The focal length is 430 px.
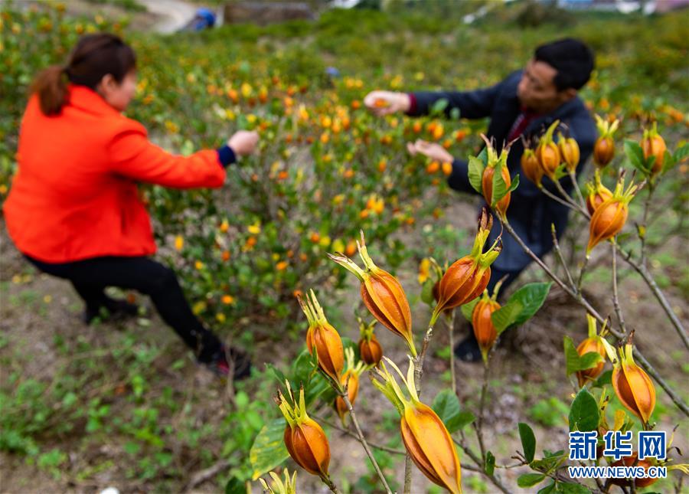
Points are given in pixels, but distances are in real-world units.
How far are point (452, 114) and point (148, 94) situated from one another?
2.47m

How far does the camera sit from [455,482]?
0.47 meters

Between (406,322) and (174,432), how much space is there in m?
1.94

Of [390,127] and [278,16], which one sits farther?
[278,16]

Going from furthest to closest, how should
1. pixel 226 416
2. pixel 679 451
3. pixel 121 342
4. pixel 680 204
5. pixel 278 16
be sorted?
pixel 278 16 > pixel 680 204 > pixel 121 342 > pixel 226 416 > pixel 679 451

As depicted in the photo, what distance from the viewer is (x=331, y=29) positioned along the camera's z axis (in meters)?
14.9

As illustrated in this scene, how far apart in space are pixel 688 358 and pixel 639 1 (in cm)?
2857

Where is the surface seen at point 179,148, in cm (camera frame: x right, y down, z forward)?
(-117, -70, 306)

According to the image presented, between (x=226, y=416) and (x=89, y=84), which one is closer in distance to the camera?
(x=89, y=84)

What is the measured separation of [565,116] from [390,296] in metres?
1.89

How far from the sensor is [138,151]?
170 cm

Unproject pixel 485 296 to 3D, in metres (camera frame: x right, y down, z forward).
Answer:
(0.25, 0.09, 0.78)

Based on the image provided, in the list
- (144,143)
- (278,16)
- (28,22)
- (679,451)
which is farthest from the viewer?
(278,16)

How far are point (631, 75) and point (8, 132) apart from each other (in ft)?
33.6

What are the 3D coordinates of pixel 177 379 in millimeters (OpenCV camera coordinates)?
(-913, 727, 2365)

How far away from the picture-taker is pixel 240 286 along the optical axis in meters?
2.19

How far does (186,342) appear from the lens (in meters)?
2.27

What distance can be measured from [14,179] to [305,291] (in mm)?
1461

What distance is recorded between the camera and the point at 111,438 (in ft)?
6.72

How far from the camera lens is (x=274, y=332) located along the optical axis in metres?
2.44

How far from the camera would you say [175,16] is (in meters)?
22.1

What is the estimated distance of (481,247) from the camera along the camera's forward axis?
0.52 metres

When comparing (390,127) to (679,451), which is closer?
(679,451)
